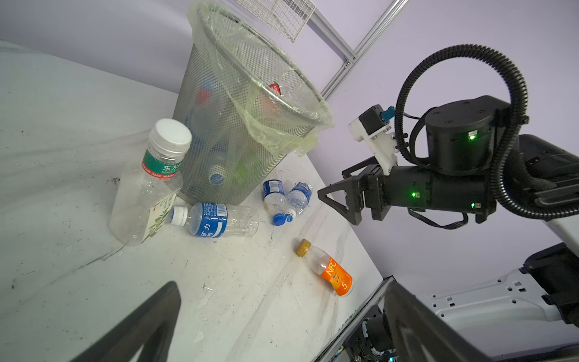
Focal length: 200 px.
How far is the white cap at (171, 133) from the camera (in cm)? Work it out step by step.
Real span ≈ 4.1 cm
Edge pixels: (164, 154), (176, 120)
Span in pixels = √((176 − 164)² + (154 − 120)²) = 36 px
Depth = focal length × real span ÷ span in pixels = 200 × 4.1 ÷ 36 = 22.8 cm
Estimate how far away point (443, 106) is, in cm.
23.7
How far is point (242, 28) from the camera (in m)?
0.398
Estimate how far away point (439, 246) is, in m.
0.669
